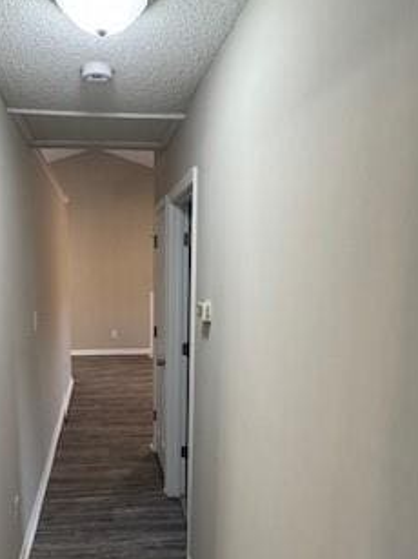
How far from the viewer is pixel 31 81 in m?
2.14

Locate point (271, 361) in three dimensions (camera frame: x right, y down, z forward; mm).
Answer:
(163, 234, 1347)

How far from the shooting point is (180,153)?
9.54ft

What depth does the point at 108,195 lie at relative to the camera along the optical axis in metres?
7.70

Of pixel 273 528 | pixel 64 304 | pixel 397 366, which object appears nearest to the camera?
pixel 397 366

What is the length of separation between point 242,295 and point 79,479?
8.27ft

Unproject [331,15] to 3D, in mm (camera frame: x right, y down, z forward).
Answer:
(228, -508, 1078)

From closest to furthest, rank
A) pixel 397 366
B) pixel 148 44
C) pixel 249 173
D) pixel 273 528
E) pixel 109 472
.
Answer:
pixel 397 366, pixel 273 528, pixel 249 173, pixel 148 44, pixel 109 472

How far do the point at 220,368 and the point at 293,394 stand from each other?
73cm

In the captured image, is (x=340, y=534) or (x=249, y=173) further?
(x=249, y=173)

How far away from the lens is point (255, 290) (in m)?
1.50

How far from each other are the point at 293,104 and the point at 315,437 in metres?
0.78

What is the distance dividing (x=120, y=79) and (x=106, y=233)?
5.65 meters

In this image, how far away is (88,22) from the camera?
1.42 meters

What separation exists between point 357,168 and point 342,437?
0.50 metres

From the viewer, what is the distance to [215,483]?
1.95 metres

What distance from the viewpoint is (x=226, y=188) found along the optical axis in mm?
1871

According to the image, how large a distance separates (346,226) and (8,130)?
2077mm

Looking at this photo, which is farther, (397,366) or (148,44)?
(148,44)

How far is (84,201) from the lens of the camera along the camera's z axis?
24.9ft

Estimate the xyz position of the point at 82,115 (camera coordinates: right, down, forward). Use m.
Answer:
(-0.69, -0.85, 2.63)

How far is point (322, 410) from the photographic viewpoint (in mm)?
1036

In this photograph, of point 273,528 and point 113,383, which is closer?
point 273,528
